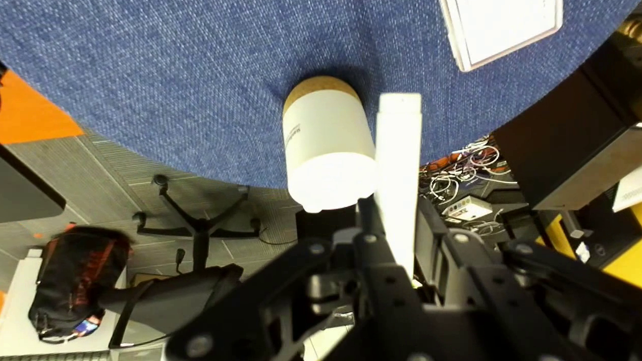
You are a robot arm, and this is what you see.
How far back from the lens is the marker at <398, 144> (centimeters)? 14.4 centimeters
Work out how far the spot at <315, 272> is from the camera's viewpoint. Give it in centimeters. 11.0 centimeters
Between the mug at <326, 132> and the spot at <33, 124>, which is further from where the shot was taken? The spot at <33, 124>
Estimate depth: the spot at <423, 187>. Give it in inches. 79.9 inches
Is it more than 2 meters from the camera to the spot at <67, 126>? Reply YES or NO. NO
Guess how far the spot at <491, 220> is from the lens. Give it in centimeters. 255.8 centimeters
